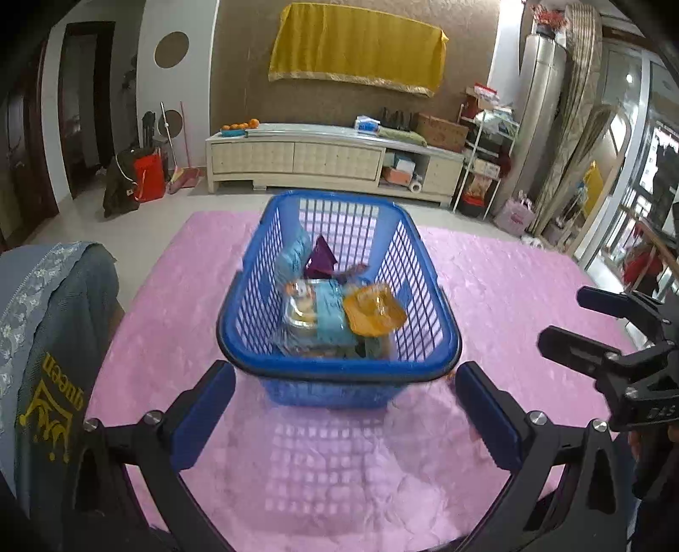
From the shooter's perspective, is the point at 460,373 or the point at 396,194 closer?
the point at 460,373

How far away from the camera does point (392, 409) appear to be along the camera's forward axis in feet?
0.839

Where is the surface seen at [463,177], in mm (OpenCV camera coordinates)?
(835, -746, 1574)

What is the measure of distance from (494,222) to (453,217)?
39.1cm

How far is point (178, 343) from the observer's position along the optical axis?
10.61 inches

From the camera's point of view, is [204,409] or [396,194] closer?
[204,409]

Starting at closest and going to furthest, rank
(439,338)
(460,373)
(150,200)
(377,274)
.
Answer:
(460,373)
(439,338)
(377,274)
(150,200)

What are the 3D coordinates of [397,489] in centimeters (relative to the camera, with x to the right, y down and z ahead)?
(5.1, 19.4, 18.7)

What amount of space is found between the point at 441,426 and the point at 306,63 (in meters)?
1.809

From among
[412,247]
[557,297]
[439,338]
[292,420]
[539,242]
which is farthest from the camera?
[539,242]

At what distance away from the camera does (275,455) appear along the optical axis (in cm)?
19.9

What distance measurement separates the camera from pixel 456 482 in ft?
0.630

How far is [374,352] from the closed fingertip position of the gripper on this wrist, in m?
0.136

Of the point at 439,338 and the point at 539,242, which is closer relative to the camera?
the point at 439,338

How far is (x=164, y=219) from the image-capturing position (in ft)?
3.938

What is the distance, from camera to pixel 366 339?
0.254 m

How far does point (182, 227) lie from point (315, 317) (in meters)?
0.380

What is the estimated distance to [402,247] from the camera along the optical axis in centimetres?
30.6

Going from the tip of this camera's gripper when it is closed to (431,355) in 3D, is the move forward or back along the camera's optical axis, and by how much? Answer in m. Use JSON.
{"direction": "forward", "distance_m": 0.052}

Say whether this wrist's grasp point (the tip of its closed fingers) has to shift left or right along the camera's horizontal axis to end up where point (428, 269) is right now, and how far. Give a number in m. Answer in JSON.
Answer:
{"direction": "right", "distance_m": 0.080}

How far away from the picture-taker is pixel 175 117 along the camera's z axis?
4.146 feet

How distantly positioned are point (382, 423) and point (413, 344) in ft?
0.299

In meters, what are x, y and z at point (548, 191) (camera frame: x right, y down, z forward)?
(1.600, -0.728, 1.463)

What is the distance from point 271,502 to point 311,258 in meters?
0.289

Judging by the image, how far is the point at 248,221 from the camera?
487 mm

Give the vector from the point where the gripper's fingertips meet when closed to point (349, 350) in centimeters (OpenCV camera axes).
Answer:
(0.6, 3.3, 13.3)

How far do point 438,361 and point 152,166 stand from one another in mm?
1854
